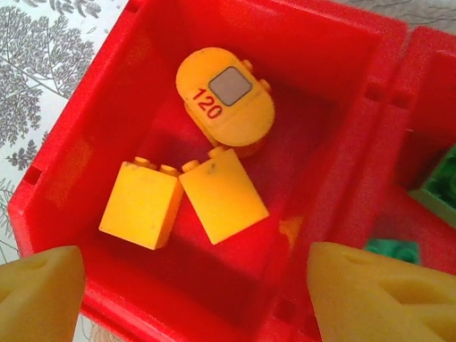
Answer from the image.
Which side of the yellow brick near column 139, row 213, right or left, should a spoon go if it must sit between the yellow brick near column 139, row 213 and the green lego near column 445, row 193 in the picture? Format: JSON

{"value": "right"}

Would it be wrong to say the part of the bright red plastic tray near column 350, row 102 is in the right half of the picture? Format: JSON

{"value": "no"}

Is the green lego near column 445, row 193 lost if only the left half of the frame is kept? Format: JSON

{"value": "yes"}

